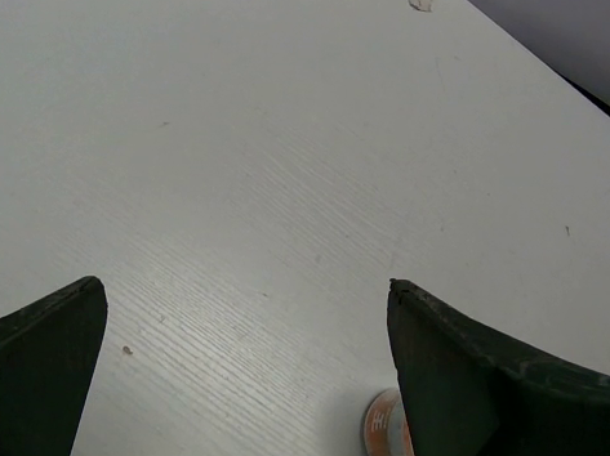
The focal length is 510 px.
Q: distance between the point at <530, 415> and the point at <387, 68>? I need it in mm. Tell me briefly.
Straight line: 444 millimeters.

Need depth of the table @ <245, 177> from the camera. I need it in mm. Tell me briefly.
The depth is 386 millimeters.

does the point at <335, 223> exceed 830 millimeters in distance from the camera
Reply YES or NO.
NO

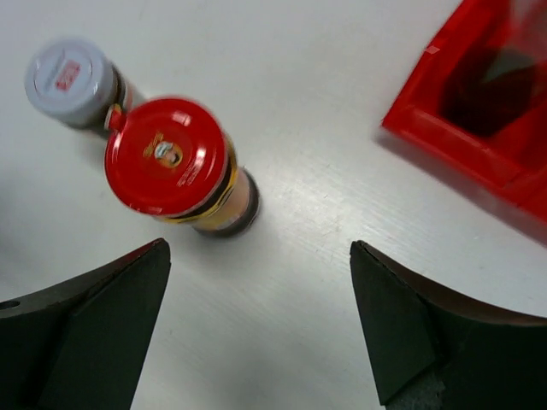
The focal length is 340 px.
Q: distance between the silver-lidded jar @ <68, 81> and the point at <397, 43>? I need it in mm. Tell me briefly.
Straight line: 274 millimeters.

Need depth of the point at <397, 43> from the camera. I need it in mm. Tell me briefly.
The depth is 307 millimeters.

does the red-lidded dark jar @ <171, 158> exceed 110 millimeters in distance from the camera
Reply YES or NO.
YES

